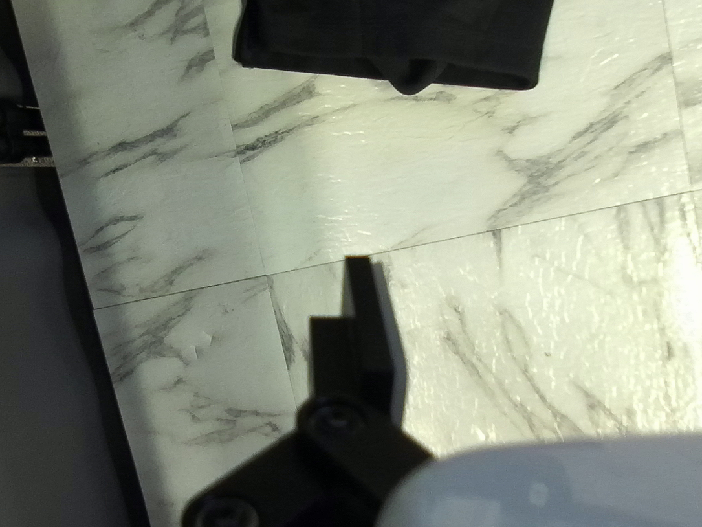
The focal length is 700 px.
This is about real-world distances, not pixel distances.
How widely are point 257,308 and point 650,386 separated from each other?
29.7cm

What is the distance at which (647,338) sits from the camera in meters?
0.519

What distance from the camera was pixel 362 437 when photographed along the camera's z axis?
9.8cm

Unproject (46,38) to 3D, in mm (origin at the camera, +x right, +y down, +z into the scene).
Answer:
(-243, -180, 545)

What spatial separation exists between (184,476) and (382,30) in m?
0.392

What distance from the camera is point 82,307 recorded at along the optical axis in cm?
57.5

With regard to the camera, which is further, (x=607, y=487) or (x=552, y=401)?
(x=552, y=401)

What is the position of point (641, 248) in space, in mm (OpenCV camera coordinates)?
(201, -10, 511)

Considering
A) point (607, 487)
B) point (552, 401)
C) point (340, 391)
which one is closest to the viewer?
point (607, 487)

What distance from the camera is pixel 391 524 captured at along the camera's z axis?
0.238 ft

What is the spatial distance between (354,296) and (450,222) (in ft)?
1.340

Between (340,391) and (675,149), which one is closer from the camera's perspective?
(340,391)

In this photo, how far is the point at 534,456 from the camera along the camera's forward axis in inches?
3.03

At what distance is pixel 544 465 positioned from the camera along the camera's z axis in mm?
76

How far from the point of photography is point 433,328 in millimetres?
539

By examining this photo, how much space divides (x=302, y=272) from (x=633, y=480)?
18.79 inches

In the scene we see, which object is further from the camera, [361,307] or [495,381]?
[495,381]

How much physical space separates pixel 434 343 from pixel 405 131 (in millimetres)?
161

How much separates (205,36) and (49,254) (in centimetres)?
22.0

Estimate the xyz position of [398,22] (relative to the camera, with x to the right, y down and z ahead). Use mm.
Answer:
(32, -164, 491)

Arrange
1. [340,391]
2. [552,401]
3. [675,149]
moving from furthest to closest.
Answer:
[552,401] → [675,149] → [340,391]

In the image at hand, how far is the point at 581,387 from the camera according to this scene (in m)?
0.531

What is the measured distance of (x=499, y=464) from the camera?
0.249 ft
